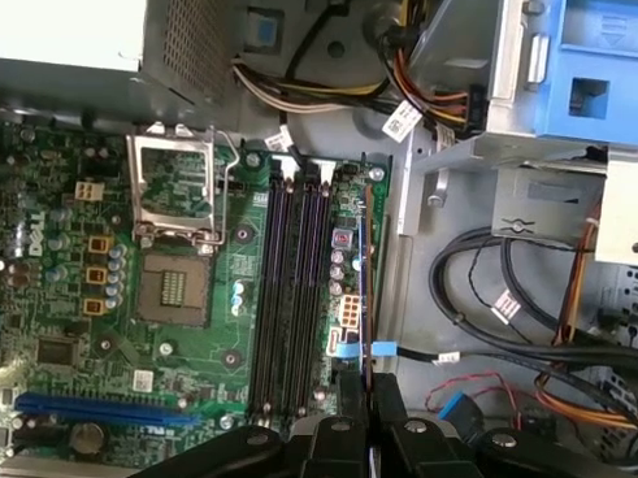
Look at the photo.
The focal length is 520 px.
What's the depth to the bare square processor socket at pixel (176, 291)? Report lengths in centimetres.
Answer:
30.6 cm from the camera.
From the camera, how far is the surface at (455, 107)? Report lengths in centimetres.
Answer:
27.2 cm or so.
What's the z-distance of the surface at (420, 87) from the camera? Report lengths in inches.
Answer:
Roughly 10.8 in from the viewpoint.
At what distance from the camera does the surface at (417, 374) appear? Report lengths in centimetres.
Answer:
It's about 32.0 cm away.
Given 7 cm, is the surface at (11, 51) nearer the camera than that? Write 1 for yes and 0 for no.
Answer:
0
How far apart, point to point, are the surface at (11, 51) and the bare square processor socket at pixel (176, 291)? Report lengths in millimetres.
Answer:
They're about 175 mm apart.
